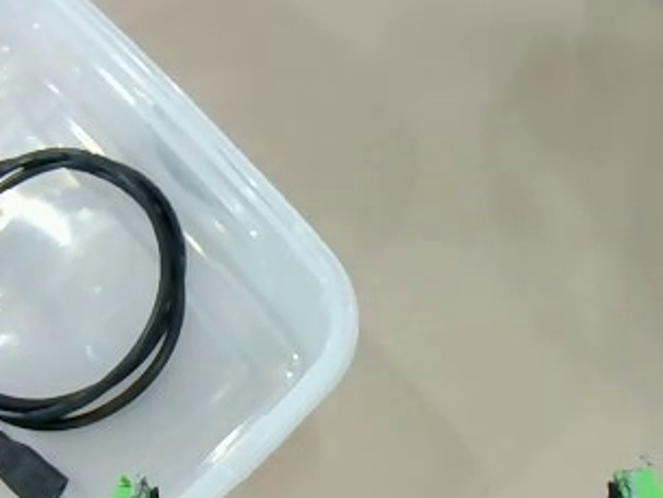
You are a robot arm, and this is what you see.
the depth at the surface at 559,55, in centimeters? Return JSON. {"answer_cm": 47.5}
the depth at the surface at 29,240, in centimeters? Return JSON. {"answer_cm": 42.2}
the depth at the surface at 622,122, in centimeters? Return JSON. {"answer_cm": 45.8}
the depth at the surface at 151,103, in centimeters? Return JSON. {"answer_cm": 34.0}
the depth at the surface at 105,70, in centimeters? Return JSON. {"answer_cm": 35.6}
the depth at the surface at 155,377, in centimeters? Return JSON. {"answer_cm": 37.9}
